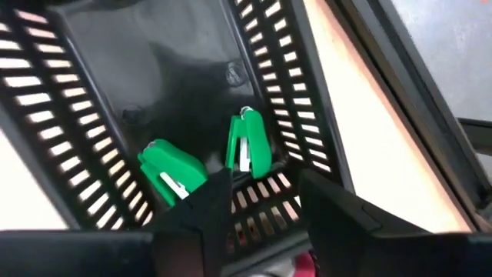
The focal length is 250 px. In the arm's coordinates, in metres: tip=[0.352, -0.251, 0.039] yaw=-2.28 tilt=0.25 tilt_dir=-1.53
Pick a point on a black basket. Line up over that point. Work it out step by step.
Black basket: pixel (137, 71)
Where the gripper would land: (253, 162)
Error right in the picture ≈ -0.061 m
Error up in the picture ≈ 0.048 m
Picture right, in the arm's axes = (cos(yaw), sin(yaw)) = (cos(-2.28), sin(-2.28)) = (-0.651, -0.759)
Picture up, in the arm's axes = (-sin(yaw), cos(yaw)) = (0.759, -0.651)
Move = error right × picture right + error up × picture up = -0.061 × (-0.651, -0.759) + 0.048 × (0.759, -0.651) = (0.076, 0.015) m
Target = tip + move = (0.352, -0.251) + (0.076, 0.015) = (0.428, -0.236) m
Distance to move = √(0.076² + 0.015²) = 0.077 m
Already lined up (within 0.02 m)? 0.077 ≥ 0.02, so no
